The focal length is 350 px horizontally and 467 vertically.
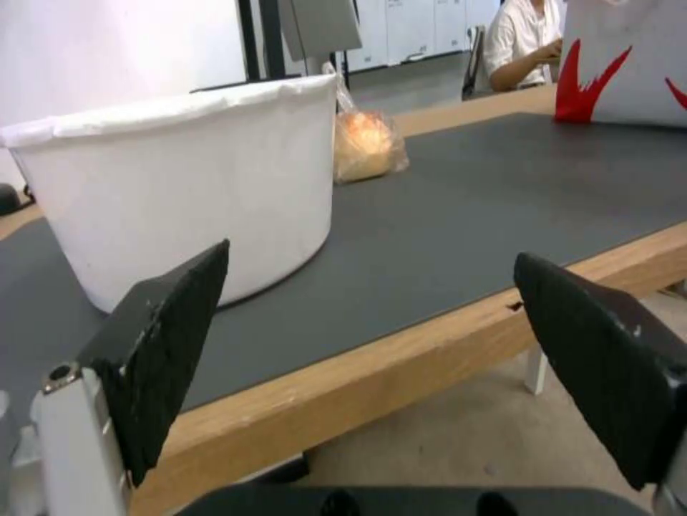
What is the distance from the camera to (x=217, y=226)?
0.650 feet

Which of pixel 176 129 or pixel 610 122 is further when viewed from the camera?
pixel 610 122

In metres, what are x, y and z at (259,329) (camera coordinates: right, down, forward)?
(-0.048, 0.030, 0.199)

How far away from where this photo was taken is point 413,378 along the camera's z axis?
17.2cm

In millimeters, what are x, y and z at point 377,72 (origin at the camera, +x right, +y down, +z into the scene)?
(298, -1205, 2999)

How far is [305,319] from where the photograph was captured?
7.92 inches

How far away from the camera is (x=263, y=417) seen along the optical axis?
0.492 feet

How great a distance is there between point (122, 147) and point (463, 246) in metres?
0.214

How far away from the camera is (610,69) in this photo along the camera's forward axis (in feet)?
1.468

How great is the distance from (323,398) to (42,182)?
17.4cm

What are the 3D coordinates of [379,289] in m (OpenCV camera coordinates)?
(0.023, 0.014, 0.218)

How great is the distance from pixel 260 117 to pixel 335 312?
92 millimetres

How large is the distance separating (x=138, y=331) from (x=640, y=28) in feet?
1.796

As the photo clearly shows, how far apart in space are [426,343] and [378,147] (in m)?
0.263

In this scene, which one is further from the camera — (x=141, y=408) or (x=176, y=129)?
(x=176, y=129)

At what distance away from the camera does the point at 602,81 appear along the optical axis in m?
0.464

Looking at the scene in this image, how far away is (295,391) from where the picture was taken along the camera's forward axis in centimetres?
15.8

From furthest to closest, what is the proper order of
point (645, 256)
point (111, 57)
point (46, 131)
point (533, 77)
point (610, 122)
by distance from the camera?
point (533, 77)
point (111, 57)
point (610, 122)
point (645, 256)
point (46, 131)

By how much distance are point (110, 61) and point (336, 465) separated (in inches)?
38.59

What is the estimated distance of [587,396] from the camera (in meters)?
0.087

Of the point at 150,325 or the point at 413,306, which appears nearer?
the point at 150,325

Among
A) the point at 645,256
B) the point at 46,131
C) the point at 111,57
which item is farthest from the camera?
the point at 111,57

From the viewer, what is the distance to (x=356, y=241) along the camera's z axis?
27.8 centimetres
